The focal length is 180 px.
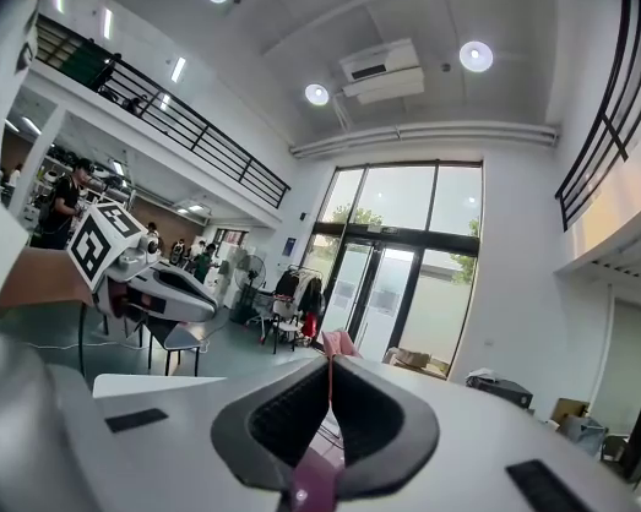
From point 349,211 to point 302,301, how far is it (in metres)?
2.306

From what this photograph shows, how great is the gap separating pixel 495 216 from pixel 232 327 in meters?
5.079

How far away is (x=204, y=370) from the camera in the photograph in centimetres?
167.7

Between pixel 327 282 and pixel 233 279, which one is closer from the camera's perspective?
pixel 327 282

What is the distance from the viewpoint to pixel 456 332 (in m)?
2.262

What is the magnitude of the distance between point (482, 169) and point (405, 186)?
5.331 ft

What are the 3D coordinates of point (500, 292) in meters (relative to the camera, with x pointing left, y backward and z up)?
(-2.506, -1.902, -0.473)

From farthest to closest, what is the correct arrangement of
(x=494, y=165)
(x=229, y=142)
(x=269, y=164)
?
(x=269, y=164) → (x=229, y=142) → (x=494, y=165)

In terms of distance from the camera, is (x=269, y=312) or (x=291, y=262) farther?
(x=291, y=262)

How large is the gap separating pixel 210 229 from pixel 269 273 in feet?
11.413

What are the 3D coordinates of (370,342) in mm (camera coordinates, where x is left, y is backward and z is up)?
(-884, -3021, -1536)

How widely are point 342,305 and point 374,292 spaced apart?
698mm

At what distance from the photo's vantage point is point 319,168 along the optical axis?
4915mm

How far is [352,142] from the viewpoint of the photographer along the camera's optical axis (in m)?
4.085

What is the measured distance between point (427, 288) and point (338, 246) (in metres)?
1.977

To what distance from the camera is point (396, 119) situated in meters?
3.625

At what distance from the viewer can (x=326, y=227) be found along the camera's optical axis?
442.8 centimetres

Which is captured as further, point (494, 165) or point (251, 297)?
point (251, 297)

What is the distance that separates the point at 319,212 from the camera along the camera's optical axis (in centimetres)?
467.4

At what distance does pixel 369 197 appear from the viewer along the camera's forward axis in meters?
4.090

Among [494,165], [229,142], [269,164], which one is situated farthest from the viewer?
[269,164]

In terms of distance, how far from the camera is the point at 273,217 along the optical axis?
16.069 feet

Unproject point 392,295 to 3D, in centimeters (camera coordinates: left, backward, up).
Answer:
(-127.2, -307.4, -69.7)
